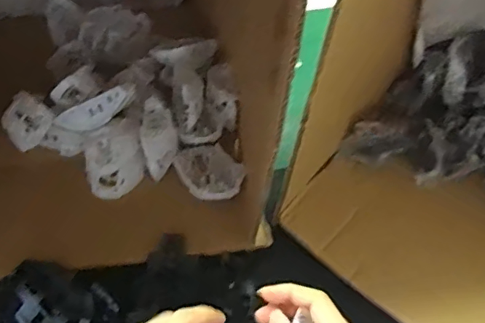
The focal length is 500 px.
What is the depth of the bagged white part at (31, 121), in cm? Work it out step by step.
Edge pixels: (41, 98), (12, 143)
Real span: about 7.0 cm
Span in pixels = sqrt((41 - 12)^2 + (143 - 98)^2) = 54 px
Distance from the camera = focal length * real span / span in pixels = 500 * 7.0 / 54 = 64.8 cm
